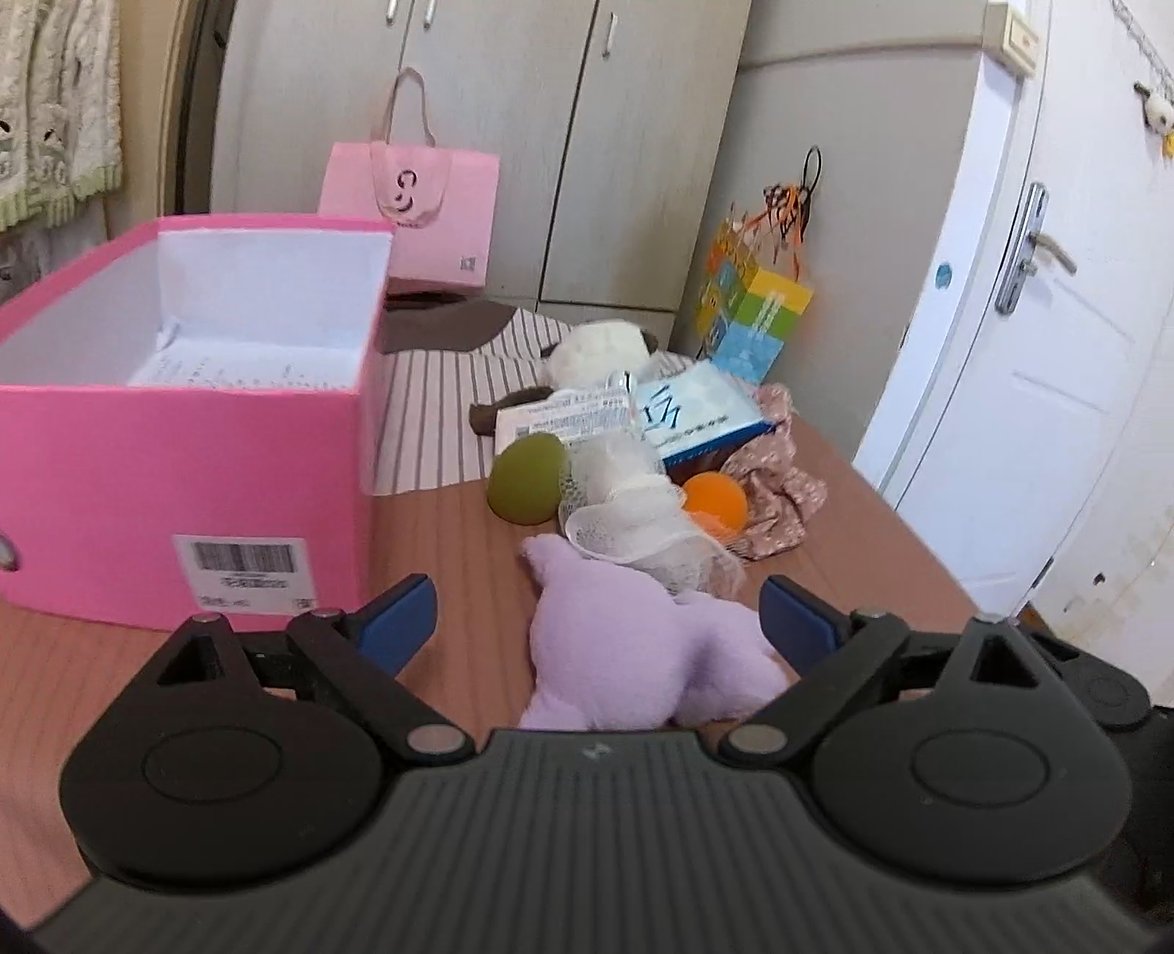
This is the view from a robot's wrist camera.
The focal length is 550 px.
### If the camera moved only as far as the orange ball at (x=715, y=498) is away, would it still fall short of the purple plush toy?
No

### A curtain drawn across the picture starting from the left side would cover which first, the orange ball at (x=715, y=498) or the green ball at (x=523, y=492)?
The green ball

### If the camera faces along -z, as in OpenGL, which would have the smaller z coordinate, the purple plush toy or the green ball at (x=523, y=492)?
The green ball

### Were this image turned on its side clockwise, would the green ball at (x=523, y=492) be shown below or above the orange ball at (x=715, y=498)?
Above

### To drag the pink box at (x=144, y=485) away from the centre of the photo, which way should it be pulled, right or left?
Left

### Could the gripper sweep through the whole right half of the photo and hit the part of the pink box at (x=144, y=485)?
No

